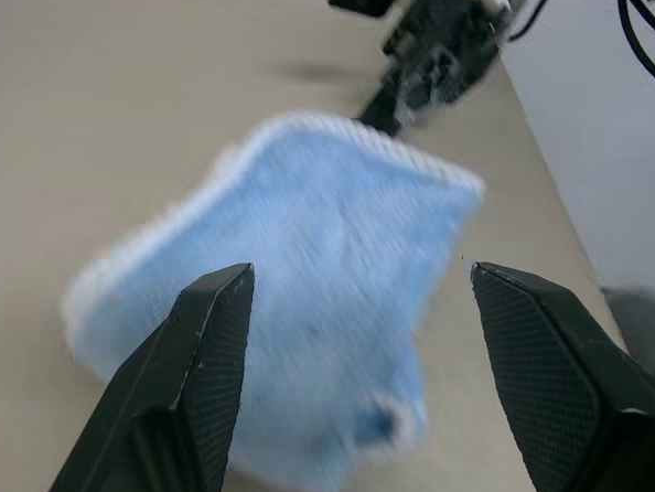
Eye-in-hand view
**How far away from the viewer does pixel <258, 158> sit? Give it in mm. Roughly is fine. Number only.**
200

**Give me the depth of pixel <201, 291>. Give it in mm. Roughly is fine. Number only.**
79

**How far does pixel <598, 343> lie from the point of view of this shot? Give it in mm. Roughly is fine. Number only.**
67

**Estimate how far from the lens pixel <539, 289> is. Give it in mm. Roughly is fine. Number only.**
79

